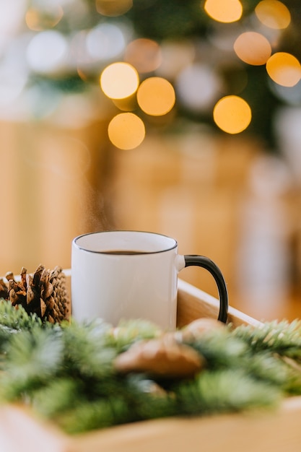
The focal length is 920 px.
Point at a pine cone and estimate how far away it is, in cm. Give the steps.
Position in the image: (40, 293)
Endpoints: (0, 281), (69, 305)
Apparent span = √((69 − 0)² + (305 − 281)²) = 73 px
Real span ≈ 5.6 cm
Distance = focal length × real span ÷ apparent span = 920 × 5.6 ÷ 73 = 70.6 cm
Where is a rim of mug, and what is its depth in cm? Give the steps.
Position in the image: (125, 232)
Endpoints: (72, 241), (177, 242)
Apparent span = √((177 − 72)² + (242 − 241)²) = 105 px
Real span ≈ 8.2 cm
Distance = focal length × real span ÷ apparent span = 920 × 8.2 ÷ 105 = 71.8 cm
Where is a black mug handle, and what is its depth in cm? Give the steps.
Position in the image: (217, 279)
Endpoints: (195, 255), (226, 321)
Apparent span = √((226 − 195)² + (321 − 255)²) = 73 px
Real span ≈ 5.7 cm
Distance = focal length × real span ÷ apparent span = 920 × 5.7 ÷ 73 = 71.8 cm
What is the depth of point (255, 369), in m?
0.58
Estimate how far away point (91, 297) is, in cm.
69.8
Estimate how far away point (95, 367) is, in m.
0.56
